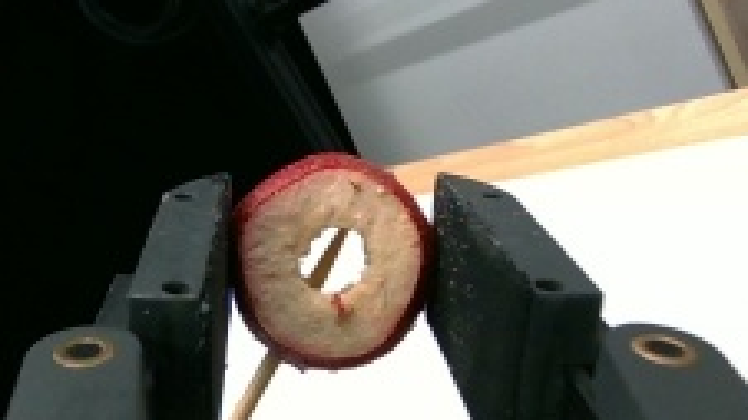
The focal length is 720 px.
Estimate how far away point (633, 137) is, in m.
0.437
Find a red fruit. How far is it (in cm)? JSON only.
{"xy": [329, 332], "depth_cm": 10.4}
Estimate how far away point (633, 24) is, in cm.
144.2
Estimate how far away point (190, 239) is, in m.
0.088
